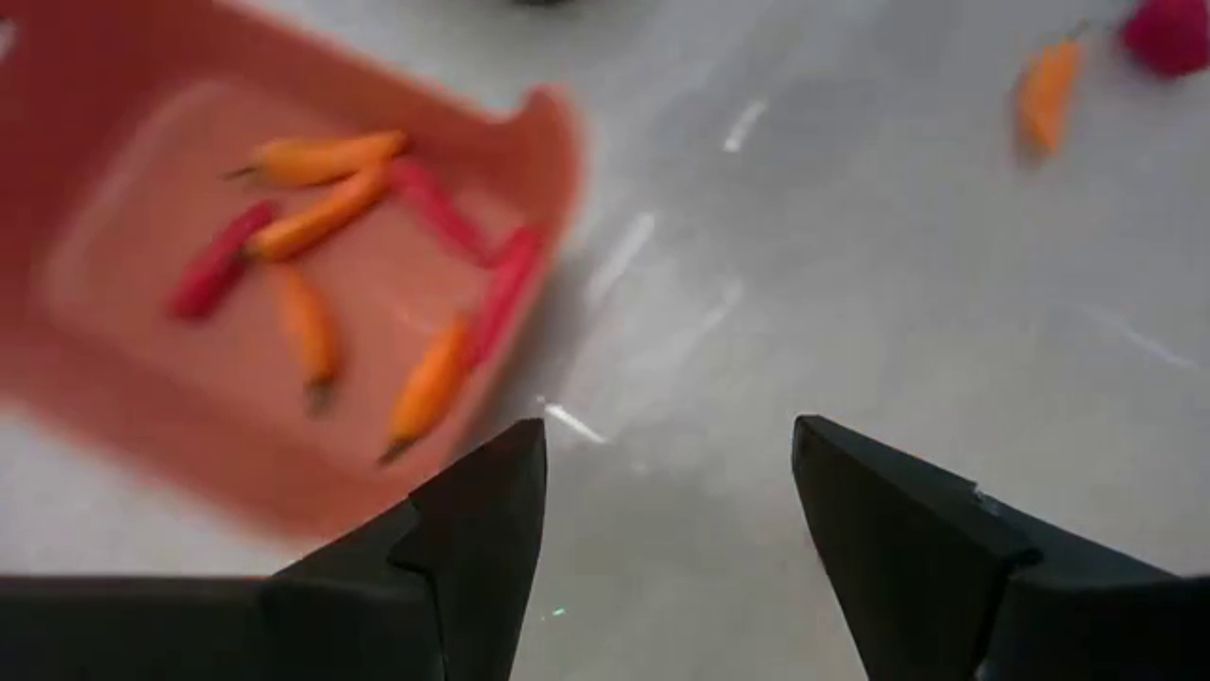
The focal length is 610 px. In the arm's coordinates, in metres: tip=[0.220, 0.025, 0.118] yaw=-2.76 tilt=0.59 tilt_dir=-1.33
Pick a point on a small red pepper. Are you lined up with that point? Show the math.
Small red pepper: pixel (216, 265)
Spot straight below the gripper: (609, 476)
Gap right in the picture: about -0.148 m
Gap up in the picture: about 0.078 m
Picture right, in the arm's axes = (cos(yaw), sin(yaw)) = (cos(-2.76), sin(-2.76)) = (-0.928, -0.372)
Picture up, in the arm's axes = (-sin(yaw), cos(yaw)) = (0.372, -0.928)
Move = gap right * picture right + gap up * picture up = -0.148 * (-0.928, -0.372) + 0.078 * (0.372, -0.928) = (0.166, -0.017) m
Goal = tip + move = (0.220, 0.025) + (0.166, -0.017) = (0.386, 0.008) m
Length of the move = sqrt(0.166^2 + (-0.017)^2) = 0.167 m
Lined up (within 0.02 m)? 0.167 >= 0.02, so no
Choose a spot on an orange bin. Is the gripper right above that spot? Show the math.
Orange bin: pixel (148, 84)
Spot straight below the gripper: (609, 476)
Gap right in the picture: about -0.183 m
Gap up in the picture: about 0.151 m
Picture right, in the arm's axes = (cos(yaw), sin(yaw)) = (cos(-2.76), sin(-2.76)) = (-0.928, -0.372)
Picture up, in the arm's axes = (-sin(yaw), cos(yaw)) = (0.372, -0.928)
Move = gap right * picture right + gap up * picture up = -0.183 * (-0.928, -0.372) + 0.151 * (0.372, -0.928) = (0.226, -0.072) m
Goal = tip + move = (0.220, 0.025) + (0.226, -0.072) = (0.446, -0.047) m
Length of the move = sqrt(0.226^2 + (-0.072)^2) = 0.237 m
Lined up (within 0.02 m)? 0.237 >= 0.02, so no
